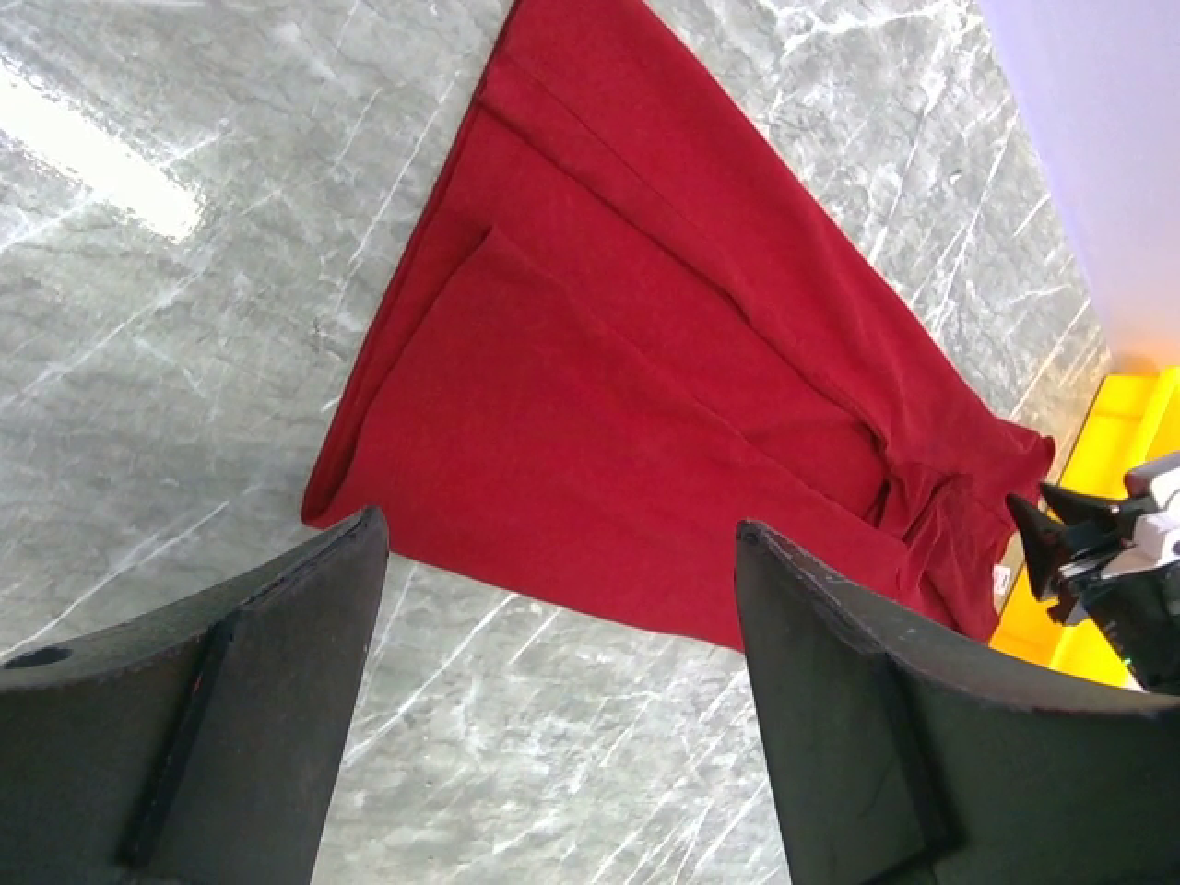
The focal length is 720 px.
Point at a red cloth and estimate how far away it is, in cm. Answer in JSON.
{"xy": [633, 351], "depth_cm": 35.6}
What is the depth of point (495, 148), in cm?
30.0
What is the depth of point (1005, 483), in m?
0.628
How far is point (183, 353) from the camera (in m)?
0.252
